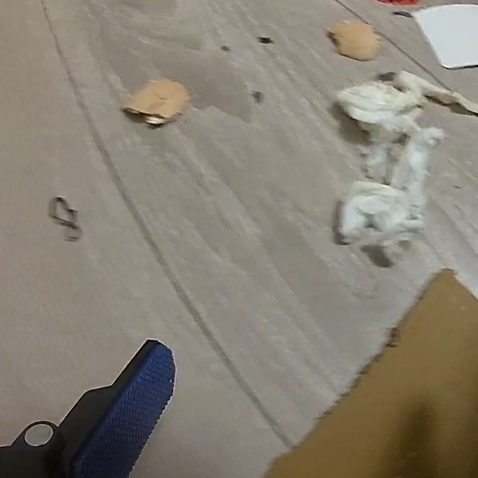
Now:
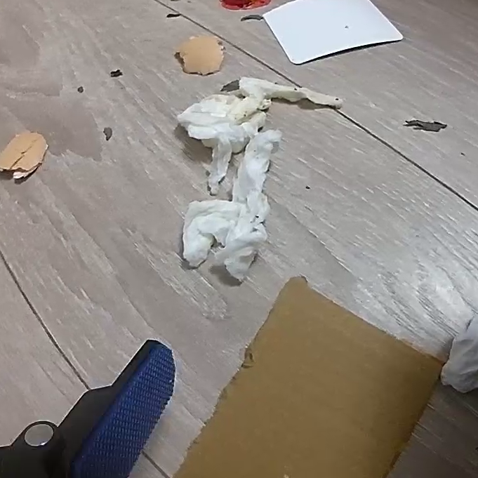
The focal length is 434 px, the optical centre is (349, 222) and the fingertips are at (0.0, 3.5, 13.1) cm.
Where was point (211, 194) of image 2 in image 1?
[368, 176]
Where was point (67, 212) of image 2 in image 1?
[208, 166]
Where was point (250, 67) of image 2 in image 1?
[402, 61]
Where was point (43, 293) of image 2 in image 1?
[175, 243]
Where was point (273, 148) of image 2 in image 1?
[435, 144]
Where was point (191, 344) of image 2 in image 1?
[333, 317]
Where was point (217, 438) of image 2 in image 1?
[349, 411]
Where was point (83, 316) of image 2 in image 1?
[219, 272]
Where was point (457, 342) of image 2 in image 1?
out of view
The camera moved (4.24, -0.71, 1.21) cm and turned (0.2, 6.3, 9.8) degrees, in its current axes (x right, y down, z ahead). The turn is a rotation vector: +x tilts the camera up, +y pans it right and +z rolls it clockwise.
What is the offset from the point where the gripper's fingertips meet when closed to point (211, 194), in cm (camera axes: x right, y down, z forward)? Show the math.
Match in image 1: (368, 176)
Lens distortion: small
Corrected for the turn = (368, 176) rotated by (-0.2, -6.3, -9.8) degrees = (312, 179)
Shift in x = 312 - 211 = 101 px
Pixels from centre = 312 - 349 = -37 px
Depth = (focal length · move right - pixels from centre · move ahead) / shift = (434 · 4.24 - (-37) · 1.21) / 101 = (1840.16 - (-44.77)) / 101 = 1884.93 / 101 = 18.7 cm
Right of the camera ≈ -6.1 cm
Down from the camera ≈ -1.3 cm
From the fingertips = (right, down, depth) - fingertips = (-6.1, -1.3, 18.7) - (0.0, 3.5, 13.1) = (-6.1, -4.8, 5.6) cm
Between the fingers? no
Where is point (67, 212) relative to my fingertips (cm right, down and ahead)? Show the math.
Match in image 1: (208, 166)
Lens distortion: too large to triangulate
Depth ≈ 17.0 cm
Right of the camera ≈ -13.1 cm
Down from the camera ≈ -0.5 cm
From the fingertips = (right, down, depth) - fingertips = (-13.1, -0.5, 17.0) - (0.0, 3.5, 13.1) = (-13.1, -4.0, 3.9) cm
Between the fingers? no
